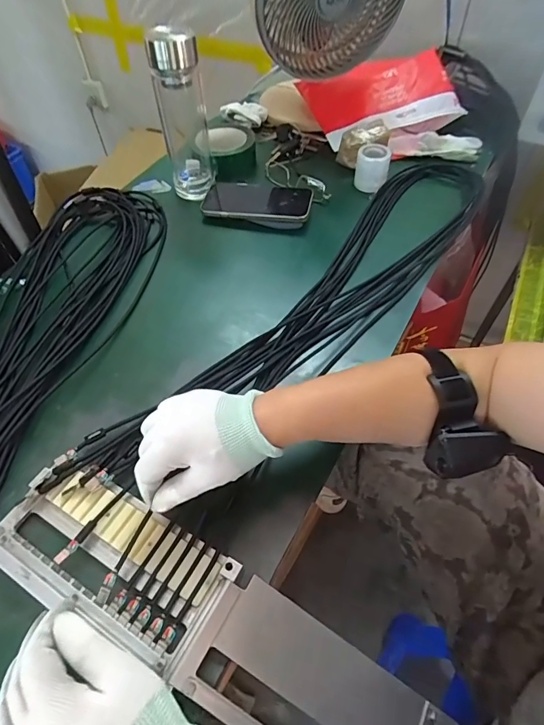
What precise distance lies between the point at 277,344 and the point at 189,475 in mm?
199

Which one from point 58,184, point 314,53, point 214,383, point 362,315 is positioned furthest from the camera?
point 58,184

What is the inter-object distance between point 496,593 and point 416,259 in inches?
15.28

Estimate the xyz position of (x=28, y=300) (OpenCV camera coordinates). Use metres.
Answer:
(-0.307, -0.079, 0.525)

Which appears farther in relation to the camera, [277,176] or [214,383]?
[277,176]

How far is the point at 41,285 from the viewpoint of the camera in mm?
540

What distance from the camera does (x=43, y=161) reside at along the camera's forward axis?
224.3 centimetres

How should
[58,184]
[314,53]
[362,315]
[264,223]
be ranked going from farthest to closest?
[58,184], [314,53], [264,223], [362,315]

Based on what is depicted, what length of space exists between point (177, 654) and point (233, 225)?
0.521 metres

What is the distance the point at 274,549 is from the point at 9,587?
0.209 metres

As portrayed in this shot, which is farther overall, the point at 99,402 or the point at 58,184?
the point at 58,184

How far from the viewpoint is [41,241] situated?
0.593 metres

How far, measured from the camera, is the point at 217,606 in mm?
315

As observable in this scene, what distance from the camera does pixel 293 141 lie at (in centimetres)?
72.7

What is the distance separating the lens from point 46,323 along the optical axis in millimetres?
507

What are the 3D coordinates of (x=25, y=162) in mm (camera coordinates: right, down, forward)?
(-1093, -885, 1845)

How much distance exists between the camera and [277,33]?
0.649 m

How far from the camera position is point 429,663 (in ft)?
2.382

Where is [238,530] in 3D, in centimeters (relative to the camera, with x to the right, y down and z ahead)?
(-2.9, 14.4, 35.6)

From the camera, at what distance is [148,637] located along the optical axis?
30.9 centimetres

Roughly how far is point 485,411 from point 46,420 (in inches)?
16.61

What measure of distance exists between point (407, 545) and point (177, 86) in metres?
0.624
